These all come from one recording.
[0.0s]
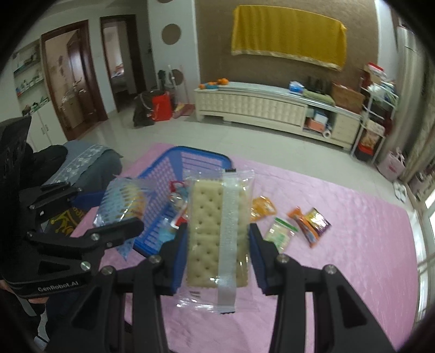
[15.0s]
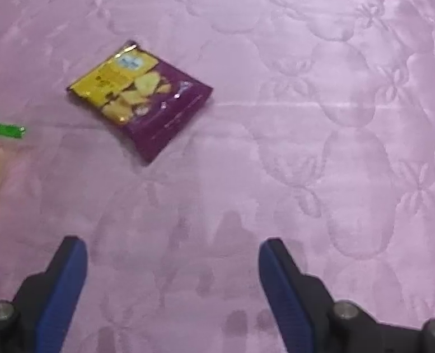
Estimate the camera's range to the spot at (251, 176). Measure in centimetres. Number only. 18.3
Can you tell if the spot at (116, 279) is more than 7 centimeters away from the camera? yes
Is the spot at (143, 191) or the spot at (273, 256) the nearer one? spot at (273, 256)
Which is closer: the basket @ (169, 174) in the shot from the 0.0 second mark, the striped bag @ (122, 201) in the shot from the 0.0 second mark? striped bag
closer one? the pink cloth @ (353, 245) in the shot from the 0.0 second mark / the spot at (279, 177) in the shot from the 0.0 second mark pink cloth @ (353, 245) in the shot from the 0.0 second mark
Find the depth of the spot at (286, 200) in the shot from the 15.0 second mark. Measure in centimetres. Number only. 17.7
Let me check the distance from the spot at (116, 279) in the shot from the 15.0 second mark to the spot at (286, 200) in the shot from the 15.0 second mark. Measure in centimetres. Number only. 9.4
